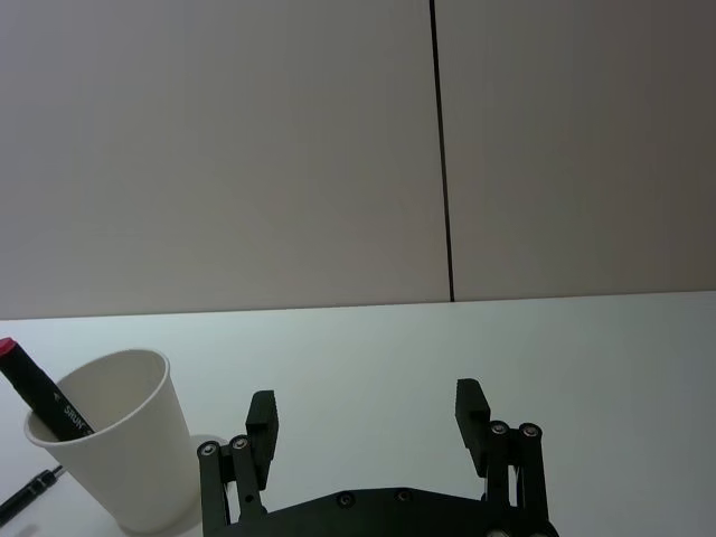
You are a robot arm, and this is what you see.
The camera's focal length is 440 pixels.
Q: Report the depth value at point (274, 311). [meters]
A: 0.564
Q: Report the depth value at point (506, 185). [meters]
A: 0.438
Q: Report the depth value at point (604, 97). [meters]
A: 0.383
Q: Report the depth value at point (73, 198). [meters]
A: 0.524
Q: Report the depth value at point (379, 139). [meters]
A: 0.433
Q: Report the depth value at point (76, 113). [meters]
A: 0.466
